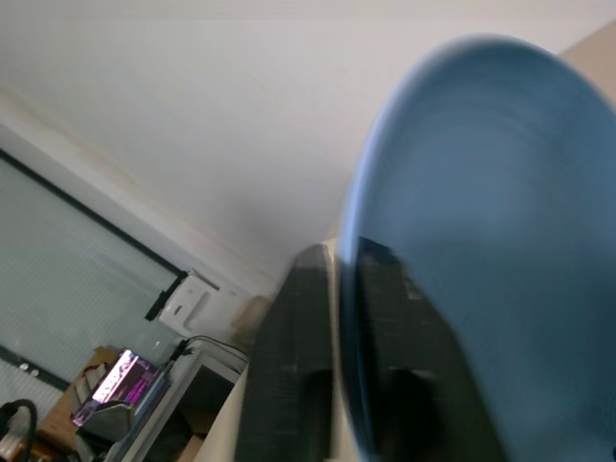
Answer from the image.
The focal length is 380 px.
So how far away from us is the spot at (581, 41) in this picture? Tell me briefly.
I'd say 468mm.
If I'm looking through this camera, how far away is the spot at (437, 248)? Tell me briefly.
129mm.
Where along the depth axis is the spot at (493, 47), counting from the camera? Tell me briefly.
125mm or so.
What distance is the spot at (473, 171) from the camera at? Tell me briefly.
About 137mm.
what's the real distance the spot at (437, 248) to the spot at (493, 47)
Tell me briefly.
About 69mm, straight-line.
From this vantage point, how far off is the spot at (297, 117)? Tell me briefly.
It's roughly 843mm from the lens.
The spot at (506, 172) vs the spot at (294, 304): is the first one farther from the camera? Reply YES or NO.
YES
Measure how far the spot at (294, 304) and the spot at (581, 41) are from each other. Tell me briefly.
Around 582mm, point to point.
